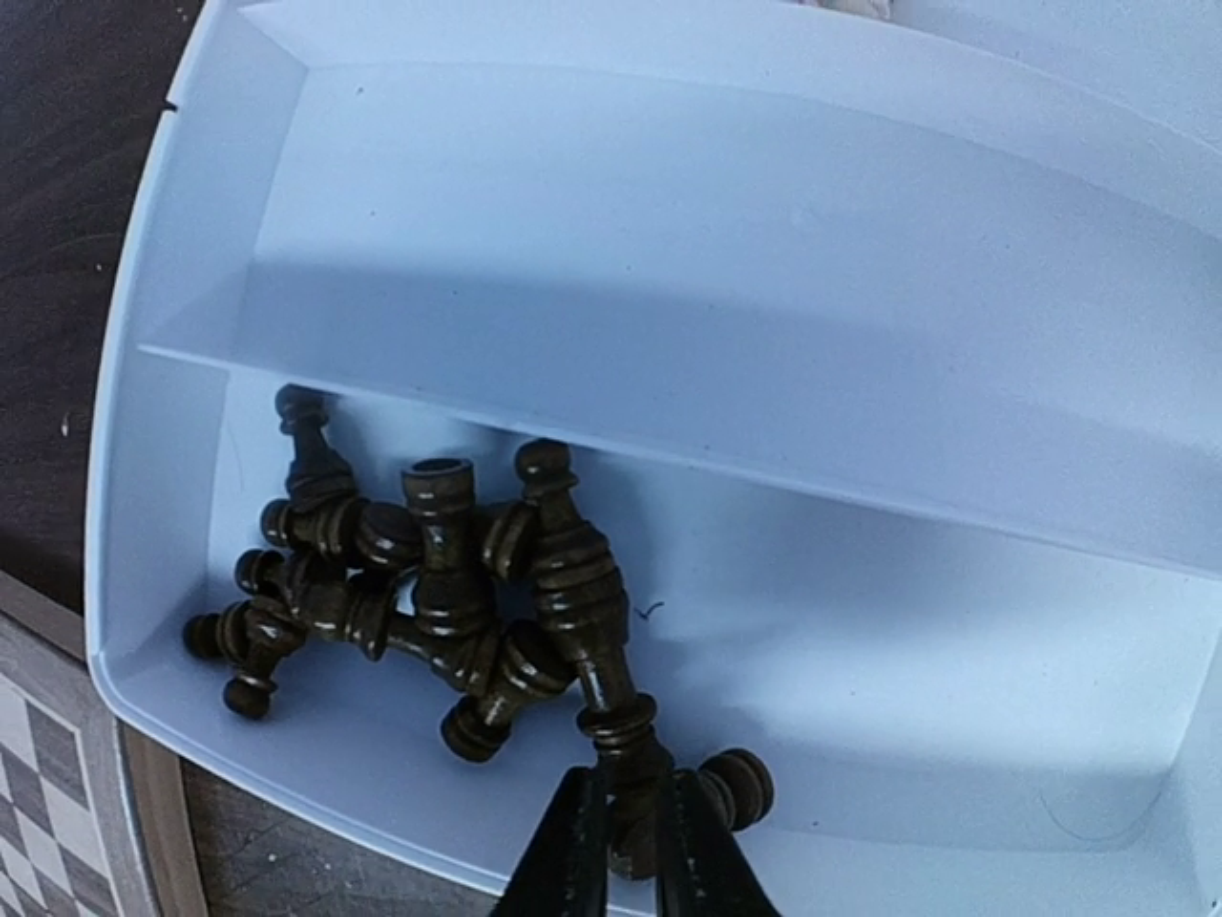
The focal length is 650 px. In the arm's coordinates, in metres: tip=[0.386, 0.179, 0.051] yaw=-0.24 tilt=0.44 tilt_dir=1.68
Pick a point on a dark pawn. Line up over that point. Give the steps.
Dark pawn: at (531, 673)
Going straight down, the gripper lands at: (651, 733)
Offset right in the image ≈ -0.022 m
Offset up in the image ≈ 0.013 m
Image right, in the arm's axes = (cos(yaw), sin(yaw)) = (cos(-0.24), sin(-0.24)) = (0.971, -0.238)
Image up, in the arm's axes = (-sin(yaw), cos(yaw)) = (0.238, 0.971)
Move = offset right * image right + offset up * image up = -0.022 * (0.971, -0.238) + 0.013 * (0.238, 0.971) = (-0.018, 0.018) m
New position = tip + move = (0.386, 0.179) + (-0.018, 0.018) = (0.368, 0.197) m
Distance to move = sqrt((-0.018)^2 + 0.018^2) = 0.025 m
Lined up before moving (within 0.02 m)? 0.025 >= 0.02, so no
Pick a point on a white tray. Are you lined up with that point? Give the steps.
White tray: at (778, 256)
Going straight down, the gripper lands at: (651, 733)
Offset right in the image ≈ 0.026 m
Offset up in the image ≈ 0.093 m
Image right, in the arm's axes = (cos(yaw), sin(yaw)) = (cos(-0.24), sin(-0.24)) = (0.971, -0.238)
Image up, in the arm's axes = (-sin(yaw), cos(yaw)) = (0.238, 0.971)
Move = offset right * image right + offset up * image up = 0.026 * (0.971, -0.238) + 0.093 * (0.238, 0.971) = (0.047, 0.084) m
New position = tip + move = (0.386, 0.179) + (0.047, 0.084) = (0.433, 0.263) m
Distance to move = sqrt(0.047^2 + 0.084^2) = 0.096 m
Lined up (within 0.02 m)? 0.096 >= 0.02, so no
